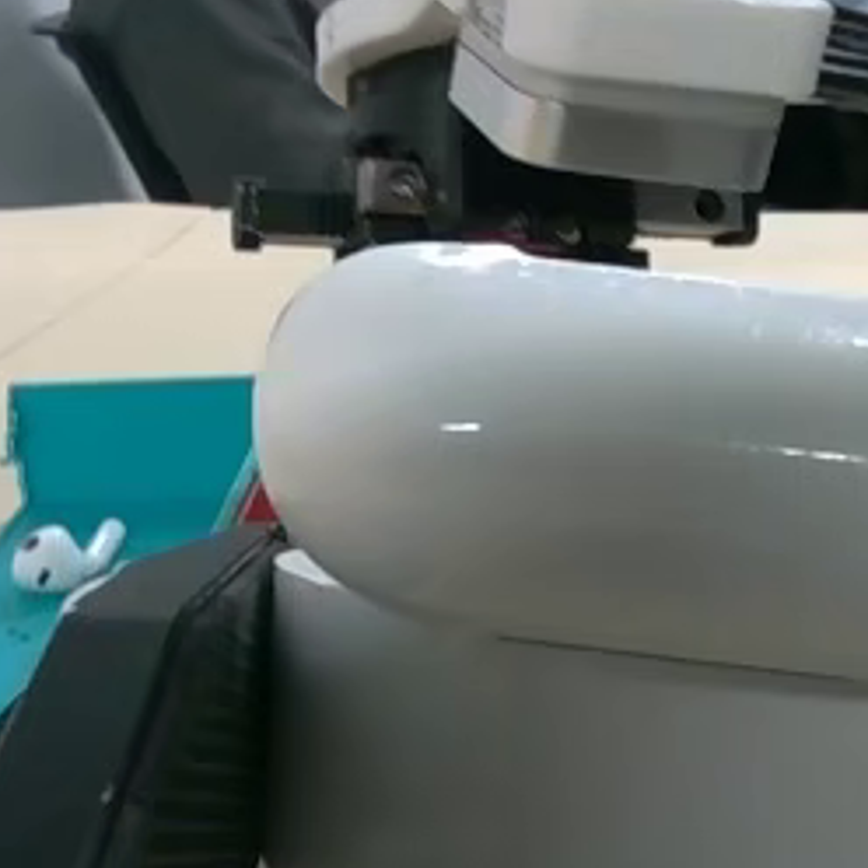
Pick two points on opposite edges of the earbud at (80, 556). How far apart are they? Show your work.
Actual span ~ 2.5 cm
Endpoints: (11, 564), (118, 553)
Span in the image = sqrt((118 - 11)**2 + (564 - 553)**2) = 108 px
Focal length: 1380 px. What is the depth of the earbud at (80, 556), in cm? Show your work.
Distance = focal length * actual span / span in the image = 1380 * 2.5 / 108 = 31.9 cm
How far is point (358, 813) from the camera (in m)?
0.09
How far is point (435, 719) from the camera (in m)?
0.08
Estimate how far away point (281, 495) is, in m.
0.08
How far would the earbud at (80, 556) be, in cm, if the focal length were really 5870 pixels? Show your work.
Distance = focal length * actual span / span in the image = 5870 * 2.5 / 108 = 135.9 cm
